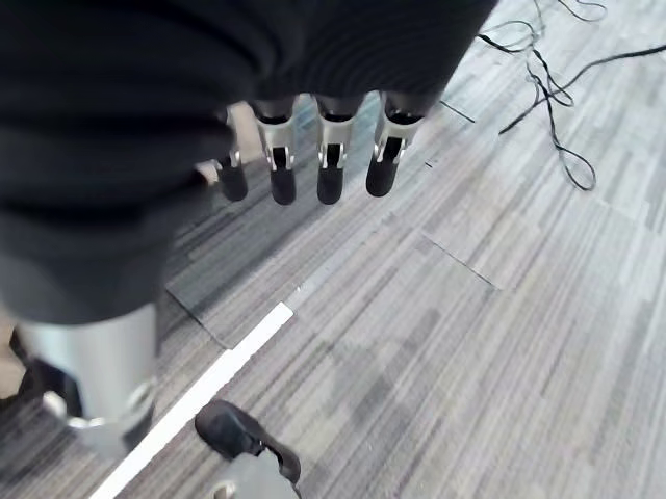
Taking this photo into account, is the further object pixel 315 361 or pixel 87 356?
pixel 315 361

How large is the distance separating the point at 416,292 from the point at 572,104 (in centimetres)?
85.4

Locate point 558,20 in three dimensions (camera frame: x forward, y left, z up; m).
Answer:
(1.192, -0.857, 0.916)

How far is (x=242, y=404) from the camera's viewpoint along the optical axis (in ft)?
1.788

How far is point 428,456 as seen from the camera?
539mm

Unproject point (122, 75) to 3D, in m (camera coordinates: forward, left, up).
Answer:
(0.050, 0.031, 0.030)

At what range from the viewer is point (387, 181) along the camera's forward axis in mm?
162

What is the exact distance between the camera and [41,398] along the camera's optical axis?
1.665ft

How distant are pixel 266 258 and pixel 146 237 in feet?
1.934

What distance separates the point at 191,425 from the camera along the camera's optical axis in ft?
1.711

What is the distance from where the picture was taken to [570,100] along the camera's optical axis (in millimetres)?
994

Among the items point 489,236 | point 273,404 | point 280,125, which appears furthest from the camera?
point 489,236

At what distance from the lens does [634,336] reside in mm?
668

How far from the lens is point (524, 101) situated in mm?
959

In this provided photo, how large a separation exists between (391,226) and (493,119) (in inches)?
19.26

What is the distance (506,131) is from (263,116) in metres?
0.955

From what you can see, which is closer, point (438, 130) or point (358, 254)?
point (358, 254)

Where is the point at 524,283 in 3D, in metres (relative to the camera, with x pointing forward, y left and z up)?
(0.693, -0.422, -0.032)

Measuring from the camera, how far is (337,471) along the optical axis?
522 mm

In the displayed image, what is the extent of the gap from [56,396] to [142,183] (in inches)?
2.44

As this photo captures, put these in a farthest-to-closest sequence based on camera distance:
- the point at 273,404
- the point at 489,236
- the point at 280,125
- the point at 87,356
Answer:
1. the point at 489,236
2. the point at 273,404
3. the point at 280,125
4. the point at 87,356

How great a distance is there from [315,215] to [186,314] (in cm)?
32.5
